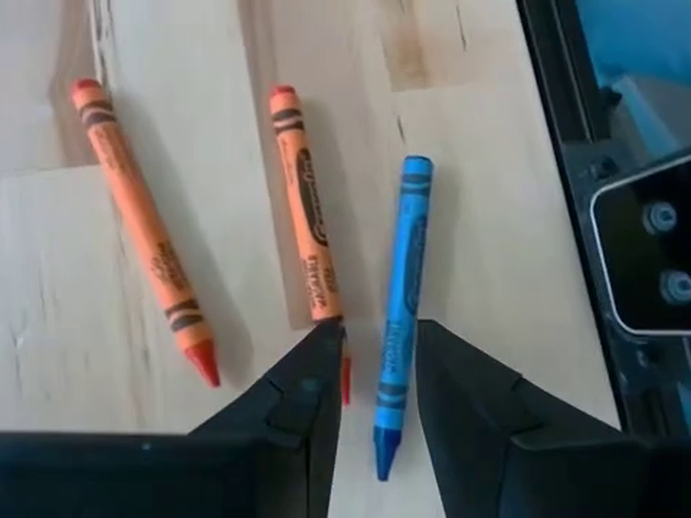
pixel 225,348 z distance from camera	130 mm.
3D dist pixel 524,320 to the blue crayon at 400,294	43 mm.
pixel 563,59 distance to camera	159 mm.
the orange crayon at 307,216 distance from pixel 500,176	65 mm.
camera range to the blue crayon at 400,294	132 mm.
the orange crayon at 307,216 distance to camera	131 mm.
